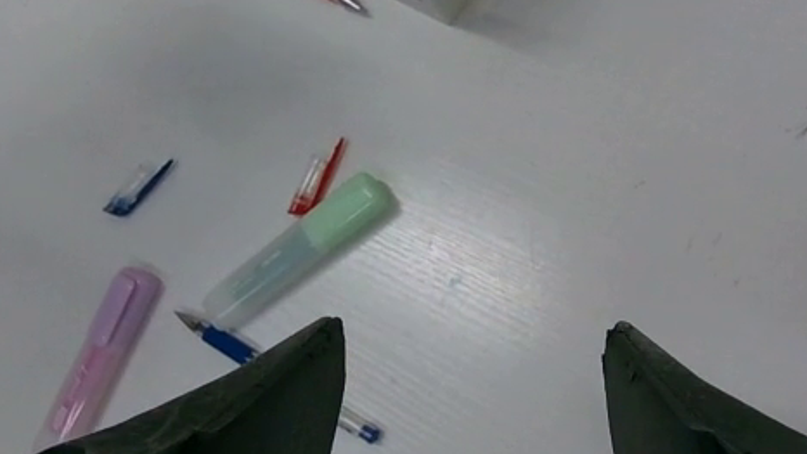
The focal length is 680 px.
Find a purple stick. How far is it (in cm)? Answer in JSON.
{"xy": [97, 364], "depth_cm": 37.7}
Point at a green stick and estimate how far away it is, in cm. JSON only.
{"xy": [296, 250], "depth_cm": 35.9}
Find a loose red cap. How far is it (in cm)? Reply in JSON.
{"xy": [317, 174], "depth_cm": 37.8}
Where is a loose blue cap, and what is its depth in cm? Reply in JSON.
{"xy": [141, 186], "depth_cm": 40.0}
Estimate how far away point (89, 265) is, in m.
0.40
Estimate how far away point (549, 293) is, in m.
0.34
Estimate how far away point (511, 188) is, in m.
0.36
